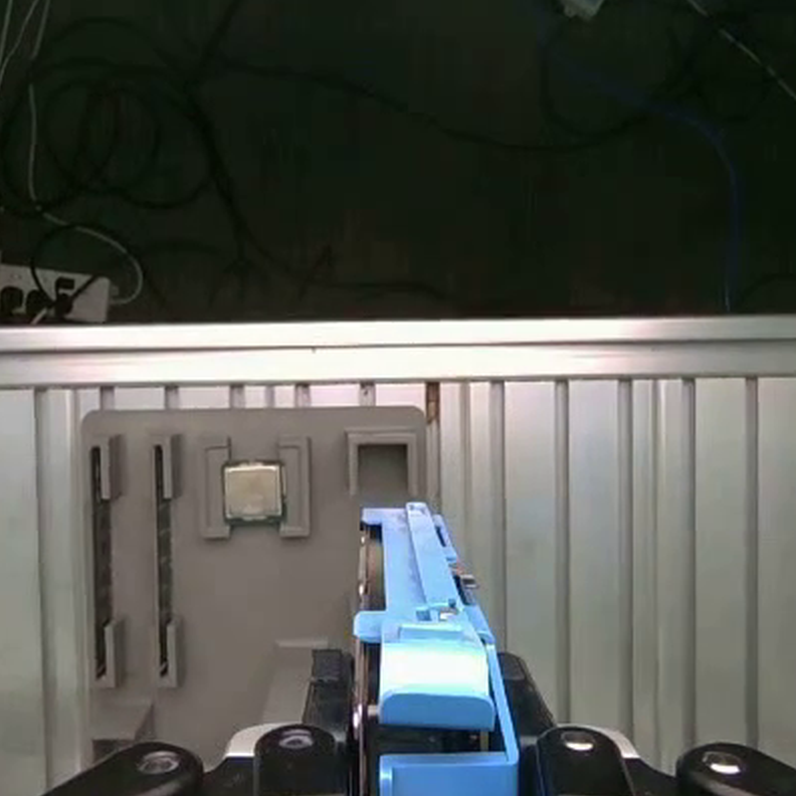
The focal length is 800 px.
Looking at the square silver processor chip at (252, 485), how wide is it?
roughly 0.036m
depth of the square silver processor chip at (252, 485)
roughly 0.468m
